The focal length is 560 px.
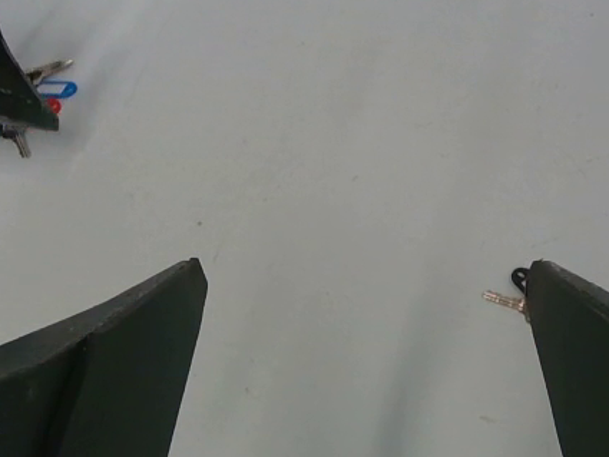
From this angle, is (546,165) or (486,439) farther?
(546,165)

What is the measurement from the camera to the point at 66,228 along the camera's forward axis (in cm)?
49.2

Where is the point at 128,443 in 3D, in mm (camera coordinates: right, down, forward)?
(-32, 40, 110)

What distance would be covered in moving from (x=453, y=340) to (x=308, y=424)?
0.379 ft

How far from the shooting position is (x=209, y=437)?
39.1cm

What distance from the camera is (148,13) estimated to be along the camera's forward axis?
612 millimetres

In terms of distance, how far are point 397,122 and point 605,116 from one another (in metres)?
0.183

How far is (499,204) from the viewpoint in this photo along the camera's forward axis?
0.437 meters

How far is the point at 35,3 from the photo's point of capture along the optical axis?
0.646 meters

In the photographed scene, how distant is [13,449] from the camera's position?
0.251 ft

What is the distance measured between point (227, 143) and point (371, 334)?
21.9cm

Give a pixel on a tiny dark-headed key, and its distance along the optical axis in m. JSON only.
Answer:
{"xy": [506, 297], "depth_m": 0.400}

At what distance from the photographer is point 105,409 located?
100 millimetres

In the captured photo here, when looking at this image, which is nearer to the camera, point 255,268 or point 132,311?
point 132,311

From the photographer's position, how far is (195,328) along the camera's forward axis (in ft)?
0.492

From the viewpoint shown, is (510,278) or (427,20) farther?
(427,20)

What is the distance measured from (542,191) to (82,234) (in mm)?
380

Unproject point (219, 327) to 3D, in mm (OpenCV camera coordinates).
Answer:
(-61, 73, 427)
